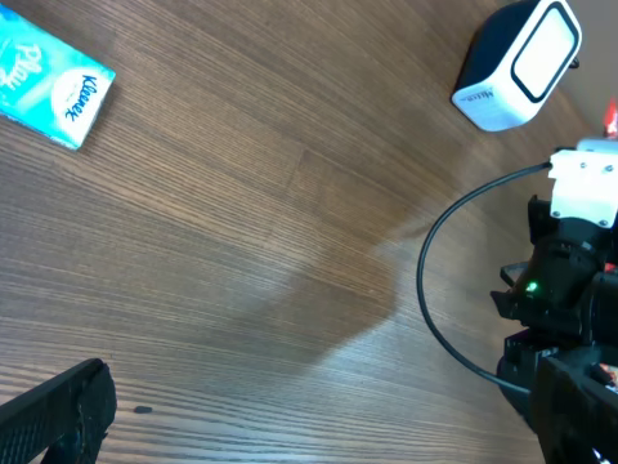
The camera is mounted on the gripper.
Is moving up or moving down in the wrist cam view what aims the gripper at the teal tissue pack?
up
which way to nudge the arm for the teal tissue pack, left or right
left
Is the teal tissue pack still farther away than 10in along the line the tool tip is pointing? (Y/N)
N
